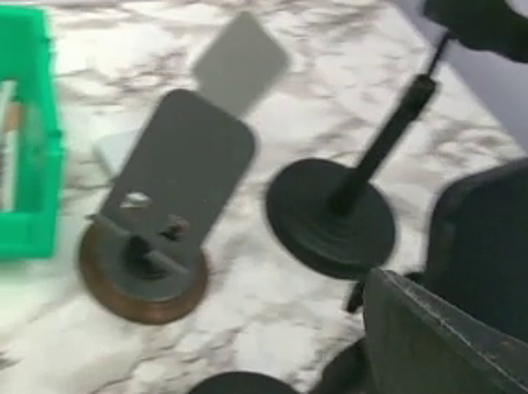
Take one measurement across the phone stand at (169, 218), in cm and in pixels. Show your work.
Actual size ≈ 14.8 cm
Opposite edges: (116, 314), (228, 116)
Size in pixels = √((228 - 116)² + (314 - 116)²) = 227 px
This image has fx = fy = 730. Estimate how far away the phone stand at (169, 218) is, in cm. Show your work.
Distance = focal length × actual size / size in pixels = 730 × 14.8 / 227 = 47.6 cm
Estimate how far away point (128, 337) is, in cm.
46.6
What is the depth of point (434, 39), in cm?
83.6
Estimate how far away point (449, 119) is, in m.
0.729
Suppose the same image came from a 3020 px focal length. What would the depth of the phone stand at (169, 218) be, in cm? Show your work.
Distance = focal length × actual size / size in pixels = 3020 × 14.8 / 227 = 196.9 cm
